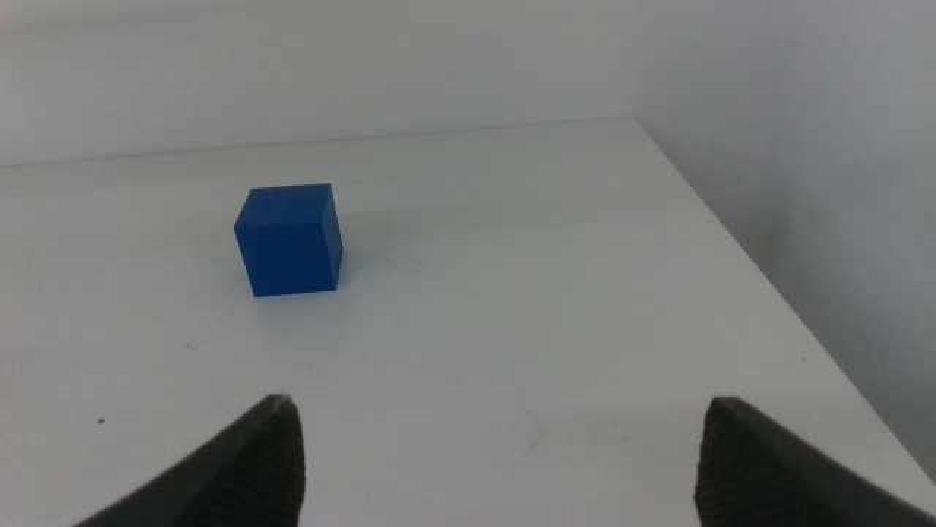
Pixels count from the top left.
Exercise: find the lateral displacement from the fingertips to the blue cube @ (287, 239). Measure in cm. I'd say 11.3 centimeters left.
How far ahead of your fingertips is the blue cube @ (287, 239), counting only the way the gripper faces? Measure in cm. The blue cube @ (287, 239) is 27.0 centimeters ahead.
